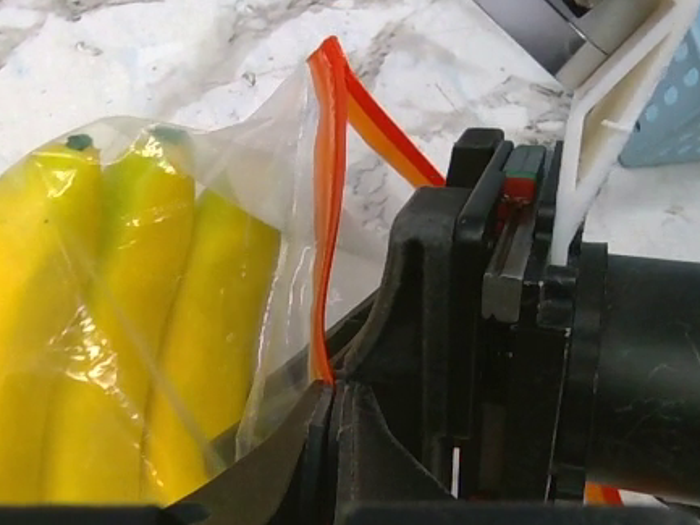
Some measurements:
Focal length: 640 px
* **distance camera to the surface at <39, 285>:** 0.199 meters
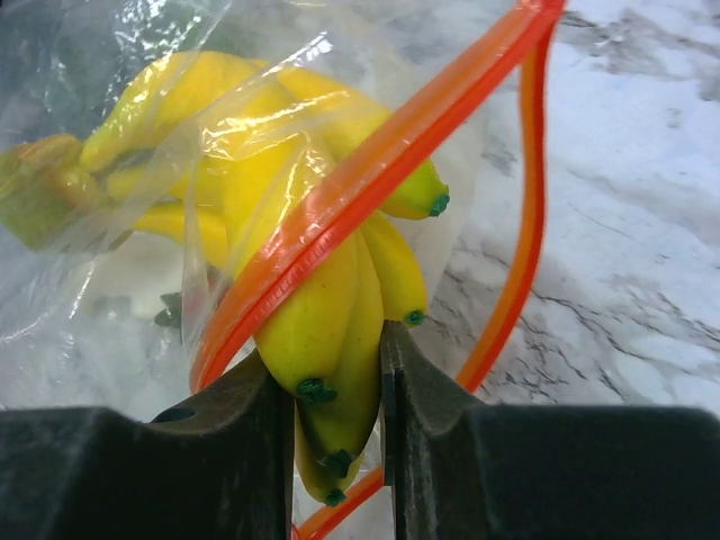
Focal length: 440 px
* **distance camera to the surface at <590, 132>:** 0.229 meters
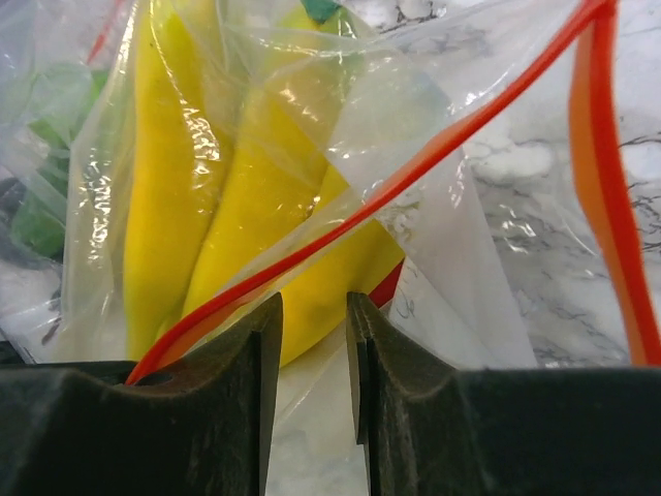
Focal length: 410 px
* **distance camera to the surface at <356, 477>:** 0.213 meters
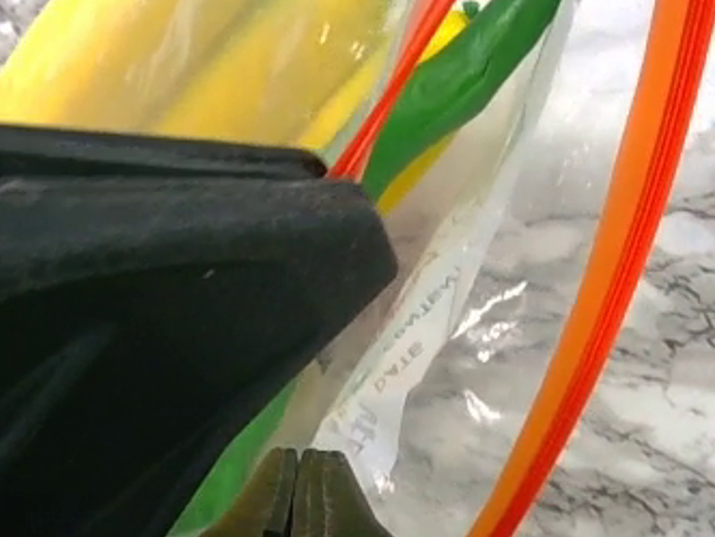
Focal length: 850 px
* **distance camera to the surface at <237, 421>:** 0.090 meters
